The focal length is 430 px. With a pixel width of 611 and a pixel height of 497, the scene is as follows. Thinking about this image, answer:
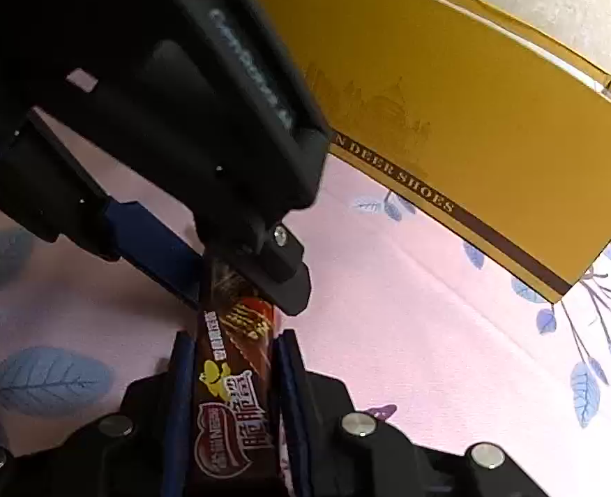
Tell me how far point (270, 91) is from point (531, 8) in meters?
0.420

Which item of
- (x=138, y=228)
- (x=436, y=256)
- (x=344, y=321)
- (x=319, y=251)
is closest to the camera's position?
(x=138, y=228)

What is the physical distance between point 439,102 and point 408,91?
0.019 m

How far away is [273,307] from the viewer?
5.28 inches

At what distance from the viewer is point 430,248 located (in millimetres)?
235

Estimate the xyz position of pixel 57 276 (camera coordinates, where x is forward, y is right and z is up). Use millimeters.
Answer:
(152, -99, -12)

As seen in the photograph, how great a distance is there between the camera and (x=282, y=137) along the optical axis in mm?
78

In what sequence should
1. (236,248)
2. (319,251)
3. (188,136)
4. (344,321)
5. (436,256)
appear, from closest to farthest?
(188,136), (236,248), (344,321), (319,251), (436,256)

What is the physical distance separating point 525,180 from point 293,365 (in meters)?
0.178

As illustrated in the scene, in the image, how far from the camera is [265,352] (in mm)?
120

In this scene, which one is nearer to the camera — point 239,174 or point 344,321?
point 239,174

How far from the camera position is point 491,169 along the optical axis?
0.222 meters

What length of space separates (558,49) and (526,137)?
0.226 metres

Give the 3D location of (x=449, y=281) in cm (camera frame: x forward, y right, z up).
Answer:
(22.0, 7.7, -1.8)

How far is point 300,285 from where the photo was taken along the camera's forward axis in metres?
0.146

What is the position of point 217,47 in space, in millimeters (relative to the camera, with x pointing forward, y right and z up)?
(62, -13, 32)

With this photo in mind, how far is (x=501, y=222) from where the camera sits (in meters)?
0.234

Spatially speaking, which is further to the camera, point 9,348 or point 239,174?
point 9,348

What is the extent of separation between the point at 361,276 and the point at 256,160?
0.428ft

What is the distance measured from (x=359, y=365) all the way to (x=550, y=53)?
0.362 m

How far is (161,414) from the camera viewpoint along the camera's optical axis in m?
0.083

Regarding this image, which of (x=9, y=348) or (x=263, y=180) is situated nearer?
(x=263, y=180)

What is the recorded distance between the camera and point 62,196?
11.2cm
